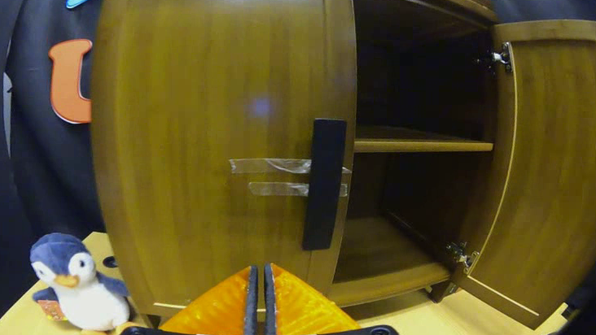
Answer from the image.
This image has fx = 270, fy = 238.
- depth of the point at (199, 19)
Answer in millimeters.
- 194 mm
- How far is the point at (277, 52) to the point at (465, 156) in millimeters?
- 373 mm
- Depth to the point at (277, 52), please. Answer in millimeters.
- 222 mm
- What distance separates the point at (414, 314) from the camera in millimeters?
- 397 mm
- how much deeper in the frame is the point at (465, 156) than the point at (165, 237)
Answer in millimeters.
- 141 mm
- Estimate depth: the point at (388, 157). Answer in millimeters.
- 663 mm
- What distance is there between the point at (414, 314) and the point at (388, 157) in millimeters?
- 443 mm
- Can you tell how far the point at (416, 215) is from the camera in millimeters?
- 550 mm
